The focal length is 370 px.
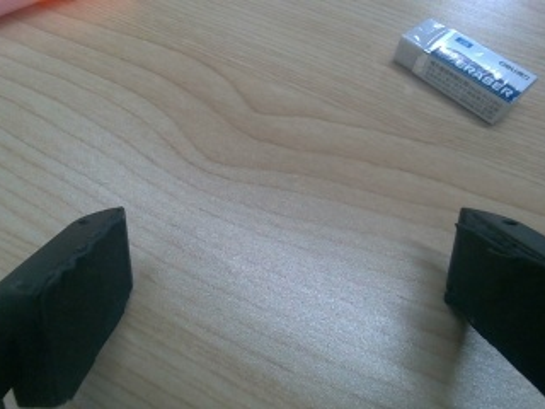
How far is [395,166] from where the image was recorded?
120 millimetres

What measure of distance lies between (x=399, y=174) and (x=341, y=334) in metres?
0.053

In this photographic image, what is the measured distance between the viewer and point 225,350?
9.2cm

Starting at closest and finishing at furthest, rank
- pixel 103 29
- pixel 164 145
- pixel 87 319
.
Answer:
1. pixel 87 319
2. pixel 164 145
3. pixel 103 29

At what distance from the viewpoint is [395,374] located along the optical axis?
91 mm

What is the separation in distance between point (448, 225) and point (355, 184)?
29 mm

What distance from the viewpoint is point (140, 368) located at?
0.089 m

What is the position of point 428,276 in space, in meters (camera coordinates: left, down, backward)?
(-0.043, 0.020, -0.103)

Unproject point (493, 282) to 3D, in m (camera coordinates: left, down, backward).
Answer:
(-0.044, 0.015, -0.075)

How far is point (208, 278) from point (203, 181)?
0.031 m

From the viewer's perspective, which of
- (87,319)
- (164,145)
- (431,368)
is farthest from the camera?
(164,145)

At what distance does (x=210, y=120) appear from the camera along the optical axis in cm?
12.6

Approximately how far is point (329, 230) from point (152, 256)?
0.051 m

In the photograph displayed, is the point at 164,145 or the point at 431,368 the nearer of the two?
the point at 431,368

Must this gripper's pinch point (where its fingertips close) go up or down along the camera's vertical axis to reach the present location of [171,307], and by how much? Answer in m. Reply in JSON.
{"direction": "down", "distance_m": 0.021}

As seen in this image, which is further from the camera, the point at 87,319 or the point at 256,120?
the point at 256,120

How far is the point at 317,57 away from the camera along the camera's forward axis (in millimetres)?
142

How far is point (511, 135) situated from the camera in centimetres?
12.7

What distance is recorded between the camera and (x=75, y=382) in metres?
0.064

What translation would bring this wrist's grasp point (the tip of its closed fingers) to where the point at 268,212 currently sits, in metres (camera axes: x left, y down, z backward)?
(0.005, -0.004, 0.002)

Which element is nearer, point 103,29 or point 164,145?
point 164,145

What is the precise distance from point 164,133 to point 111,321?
2.64 inches

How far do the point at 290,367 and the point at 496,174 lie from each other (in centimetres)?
8.7

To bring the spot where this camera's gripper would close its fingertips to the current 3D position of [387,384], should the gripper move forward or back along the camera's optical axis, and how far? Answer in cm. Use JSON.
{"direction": "back", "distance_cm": 2.2}

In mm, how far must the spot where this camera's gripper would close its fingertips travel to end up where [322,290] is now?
23

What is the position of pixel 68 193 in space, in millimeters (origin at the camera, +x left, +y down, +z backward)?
(63, -3, -111)

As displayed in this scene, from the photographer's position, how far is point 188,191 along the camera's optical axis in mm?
113
